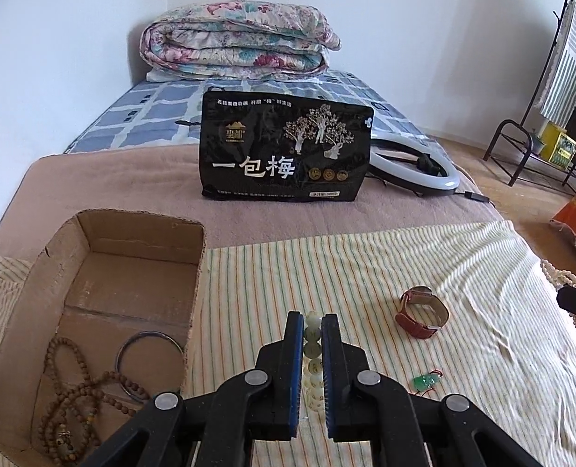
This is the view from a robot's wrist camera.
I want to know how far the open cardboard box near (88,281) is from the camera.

25.8 cm.

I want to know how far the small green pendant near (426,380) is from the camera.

23.1 cm.

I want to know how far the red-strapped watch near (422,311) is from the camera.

29.6 cm.

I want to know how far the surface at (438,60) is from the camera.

136.6 cm.

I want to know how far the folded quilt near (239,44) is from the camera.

87.1 cm.

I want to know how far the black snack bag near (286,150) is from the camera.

37.9 cm.

